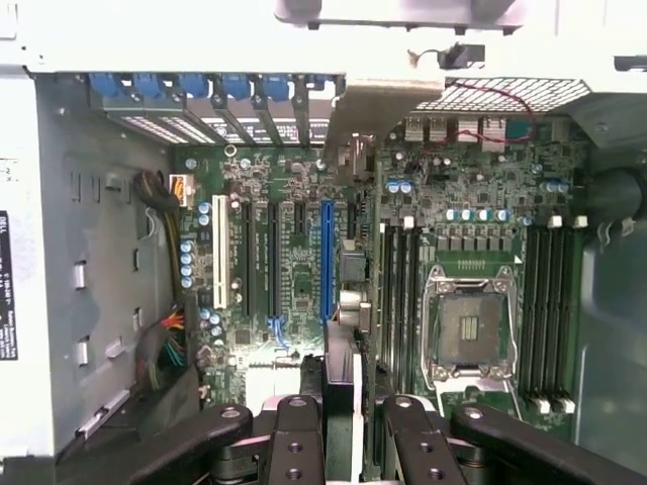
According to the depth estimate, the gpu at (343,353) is 131 millimetres from the camera.
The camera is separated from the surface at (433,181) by 311 millimetres.
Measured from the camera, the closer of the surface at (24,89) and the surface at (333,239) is the surface at (24,89).
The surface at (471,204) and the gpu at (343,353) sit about 224 millimetres from each other.
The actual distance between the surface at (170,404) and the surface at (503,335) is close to 255 millimetres.
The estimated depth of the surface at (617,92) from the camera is 177 millimetres.
